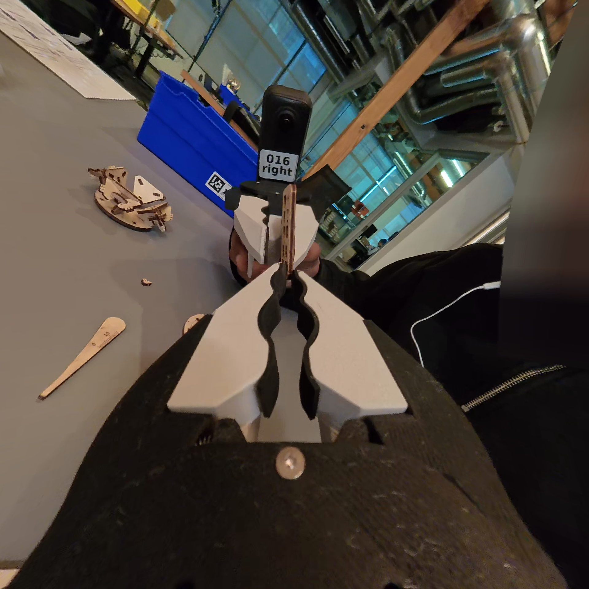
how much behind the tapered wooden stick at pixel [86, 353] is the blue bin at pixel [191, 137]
25 centimeters
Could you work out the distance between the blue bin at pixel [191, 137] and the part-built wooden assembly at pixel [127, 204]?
24 centimeters
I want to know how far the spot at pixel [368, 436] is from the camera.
6 centimeters
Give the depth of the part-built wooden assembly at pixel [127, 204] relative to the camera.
22 centimeters
